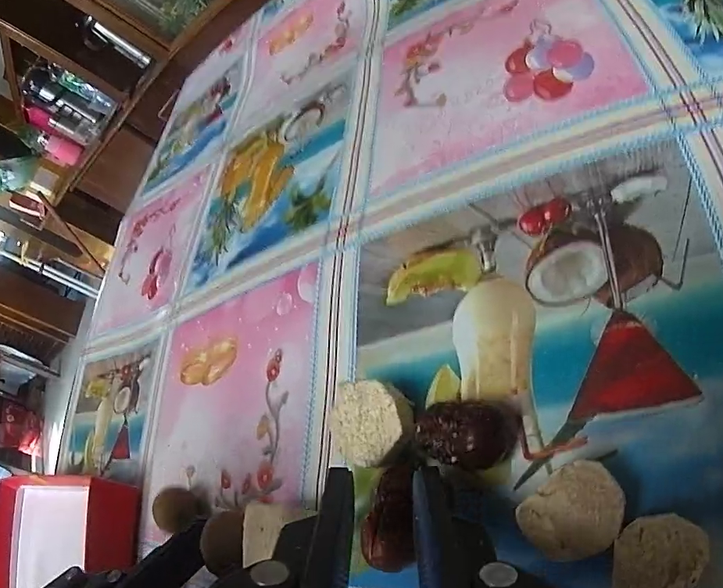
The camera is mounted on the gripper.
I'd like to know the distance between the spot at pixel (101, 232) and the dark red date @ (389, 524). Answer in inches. The distance of the spot at pixel (101, 232) from the dark red date @ (389, 524) is about 84.9 inches.
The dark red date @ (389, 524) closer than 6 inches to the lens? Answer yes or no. yes
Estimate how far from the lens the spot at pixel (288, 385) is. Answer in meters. From the lens, the spot at pixel (288, 385) is about 0.187 meters away.
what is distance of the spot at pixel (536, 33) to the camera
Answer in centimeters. Looking through the camera, the spot at pixel (536, 33) is about 18.5 centimeters away.
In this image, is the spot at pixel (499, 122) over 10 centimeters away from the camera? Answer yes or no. yes
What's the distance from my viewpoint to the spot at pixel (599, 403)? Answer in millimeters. The range from the camera to the spot at pixel (599, 403) is 107 millimeters.
